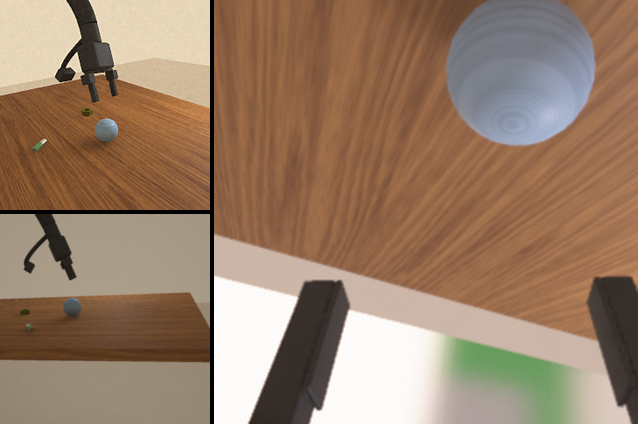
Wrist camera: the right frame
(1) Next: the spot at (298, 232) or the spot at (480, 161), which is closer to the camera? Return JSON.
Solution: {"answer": "spot at (480, 161)"}
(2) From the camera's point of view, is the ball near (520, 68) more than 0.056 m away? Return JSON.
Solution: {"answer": true}
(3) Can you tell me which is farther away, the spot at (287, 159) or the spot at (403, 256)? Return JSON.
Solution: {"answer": "spot at (403, 256)"}
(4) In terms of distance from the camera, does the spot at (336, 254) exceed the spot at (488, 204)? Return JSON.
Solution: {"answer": true}
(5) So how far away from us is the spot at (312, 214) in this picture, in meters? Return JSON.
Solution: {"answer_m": 0.391}
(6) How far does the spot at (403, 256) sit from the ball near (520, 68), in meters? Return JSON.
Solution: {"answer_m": 0.333}
